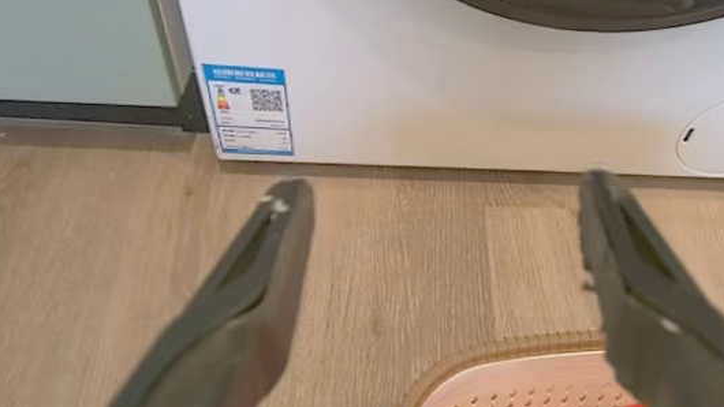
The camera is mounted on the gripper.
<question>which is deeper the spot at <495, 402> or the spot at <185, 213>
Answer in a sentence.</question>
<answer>The farther one is the spot at <185, 213>.</answer>
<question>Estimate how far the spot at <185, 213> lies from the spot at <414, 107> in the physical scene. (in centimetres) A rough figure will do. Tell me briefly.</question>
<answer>Roughly 24 cm.</answer>
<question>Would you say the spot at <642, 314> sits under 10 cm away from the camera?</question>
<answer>Yes.</answer>
